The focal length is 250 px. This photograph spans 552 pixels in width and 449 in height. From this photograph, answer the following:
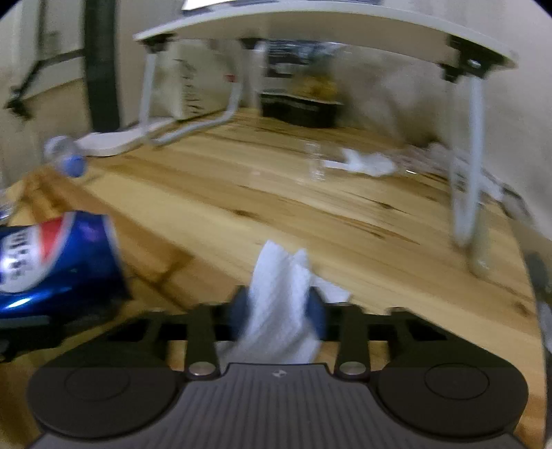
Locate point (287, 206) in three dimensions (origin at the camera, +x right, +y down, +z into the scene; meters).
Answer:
(0.010, -0.030, 0.273)

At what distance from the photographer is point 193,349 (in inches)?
2.47

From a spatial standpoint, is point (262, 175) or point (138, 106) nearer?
point (262, 175)

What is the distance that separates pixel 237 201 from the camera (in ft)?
0.91

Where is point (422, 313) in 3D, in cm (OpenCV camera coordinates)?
(11.2, 6.1, 16.9)

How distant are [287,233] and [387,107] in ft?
1.51

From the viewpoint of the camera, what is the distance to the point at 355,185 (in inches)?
12.67

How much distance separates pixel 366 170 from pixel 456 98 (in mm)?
303

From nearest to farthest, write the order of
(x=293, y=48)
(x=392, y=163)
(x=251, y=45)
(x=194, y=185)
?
(x=194, y=185) → (x=392, y=163) → (x=251, y=45) → (x=293, y=48)

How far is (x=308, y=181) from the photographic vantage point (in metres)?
0.32

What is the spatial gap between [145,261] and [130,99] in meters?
0.41

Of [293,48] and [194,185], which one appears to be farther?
[293,48]

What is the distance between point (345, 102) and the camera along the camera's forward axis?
53.3 centimetres

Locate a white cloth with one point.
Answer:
(281,297)

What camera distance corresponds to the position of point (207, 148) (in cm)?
40.3

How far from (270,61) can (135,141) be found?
35.9 cm

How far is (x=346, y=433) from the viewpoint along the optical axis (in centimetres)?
3.6

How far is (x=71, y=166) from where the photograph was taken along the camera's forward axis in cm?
27.3
